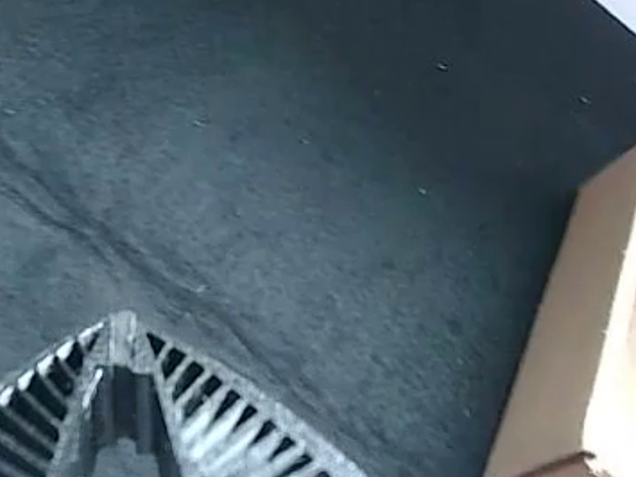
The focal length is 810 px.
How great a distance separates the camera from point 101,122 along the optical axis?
0.317 m

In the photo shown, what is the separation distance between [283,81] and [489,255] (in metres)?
0.126

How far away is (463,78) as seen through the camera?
467 mm

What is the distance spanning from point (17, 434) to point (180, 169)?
0.227 metres

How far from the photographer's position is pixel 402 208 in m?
0.370

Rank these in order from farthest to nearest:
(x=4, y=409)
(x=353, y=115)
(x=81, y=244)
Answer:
(x=353, y=115) > (x=81, y=244) > (x=4, y=409)

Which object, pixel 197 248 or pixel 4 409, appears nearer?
pixel 4 409

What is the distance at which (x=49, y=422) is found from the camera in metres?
0.104

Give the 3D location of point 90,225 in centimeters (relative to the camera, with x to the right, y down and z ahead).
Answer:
(-8.1, -0.5, 28.2)

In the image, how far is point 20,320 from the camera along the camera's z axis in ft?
0.809

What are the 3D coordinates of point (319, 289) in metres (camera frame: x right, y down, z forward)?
(0.001, 0.020, 0.317)

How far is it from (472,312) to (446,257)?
0.028 m

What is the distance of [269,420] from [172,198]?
21.1 centimetres

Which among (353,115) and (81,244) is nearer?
(81,244)

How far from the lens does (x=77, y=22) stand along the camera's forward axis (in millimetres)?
349

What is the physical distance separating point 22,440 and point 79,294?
167 millimetres

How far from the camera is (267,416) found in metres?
0.108

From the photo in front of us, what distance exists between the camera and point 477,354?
33.8 cm

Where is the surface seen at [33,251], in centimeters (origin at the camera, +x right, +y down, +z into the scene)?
(-9.6, 0.5, 26.4)

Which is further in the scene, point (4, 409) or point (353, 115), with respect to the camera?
point (353, 115)

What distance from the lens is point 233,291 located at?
0.970 feet

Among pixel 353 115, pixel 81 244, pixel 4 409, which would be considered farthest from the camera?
pixel 353 115

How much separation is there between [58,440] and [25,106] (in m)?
0.229
